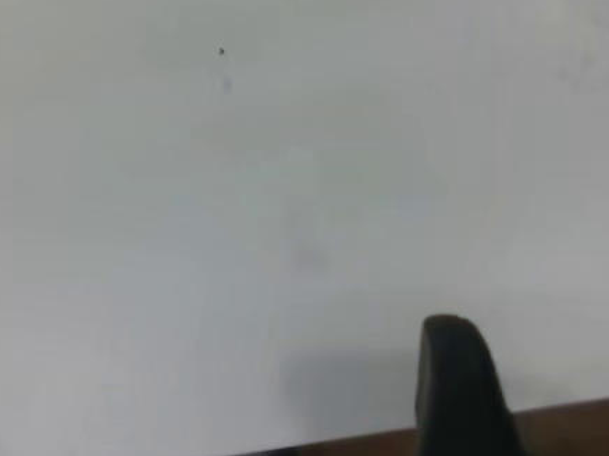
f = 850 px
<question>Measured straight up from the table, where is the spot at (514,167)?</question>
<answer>0.0 cm</answer>
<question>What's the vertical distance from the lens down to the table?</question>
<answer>47.6 cm</answer>
